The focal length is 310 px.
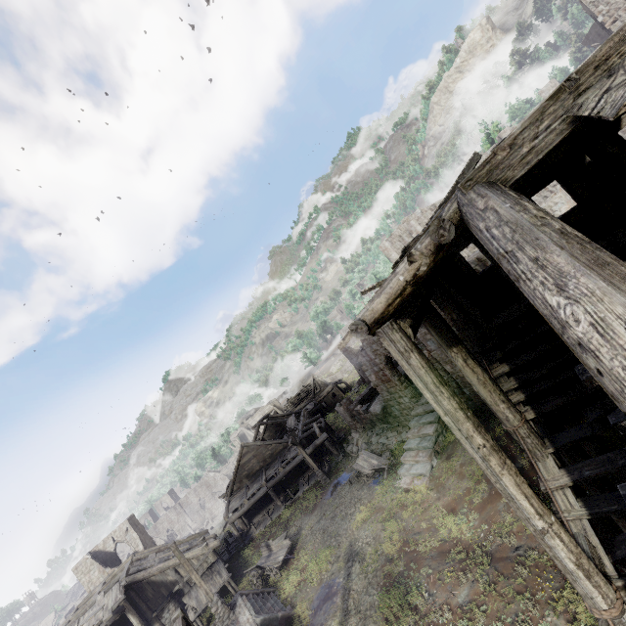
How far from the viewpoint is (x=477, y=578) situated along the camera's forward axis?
10492mm

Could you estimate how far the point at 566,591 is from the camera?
8.39 m

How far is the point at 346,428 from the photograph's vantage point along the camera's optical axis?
3350 centimetres

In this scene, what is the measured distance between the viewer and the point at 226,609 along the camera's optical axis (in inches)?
643

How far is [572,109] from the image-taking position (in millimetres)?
3043

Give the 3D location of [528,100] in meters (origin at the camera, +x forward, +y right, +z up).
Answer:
(77.50, 53.40, 52.68)

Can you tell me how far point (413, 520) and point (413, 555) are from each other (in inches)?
79.8

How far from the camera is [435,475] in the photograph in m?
16.9

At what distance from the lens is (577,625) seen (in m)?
7.66

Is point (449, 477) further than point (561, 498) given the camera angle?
Yes

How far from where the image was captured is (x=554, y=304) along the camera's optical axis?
7.12ft

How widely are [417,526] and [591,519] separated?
34.4ft

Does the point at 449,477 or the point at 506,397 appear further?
the point at 449,477

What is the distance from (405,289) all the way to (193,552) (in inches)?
1129

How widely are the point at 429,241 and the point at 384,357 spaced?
17801 millimetres

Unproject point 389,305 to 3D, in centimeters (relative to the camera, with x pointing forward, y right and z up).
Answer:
(469, 115, 11)

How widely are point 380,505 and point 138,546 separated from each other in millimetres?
40790

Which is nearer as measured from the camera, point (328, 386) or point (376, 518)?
point (376, 518)

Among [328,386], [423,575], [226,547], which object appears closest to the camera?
[423,575]

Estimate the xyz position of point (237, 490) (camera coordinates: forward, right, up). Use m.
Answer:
(30.62, -7.42, -17.37)

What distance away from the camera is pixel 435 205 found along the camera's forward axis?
33906 millimetres

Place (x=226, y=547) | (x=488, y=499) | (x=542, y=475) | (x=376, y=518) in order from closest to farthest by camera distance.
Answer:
(x=542, y=475) → (x=488, y=499) → (x=376, y=518) → (x=226, y=547)

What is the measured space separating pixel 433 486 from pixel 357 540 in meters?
5.03
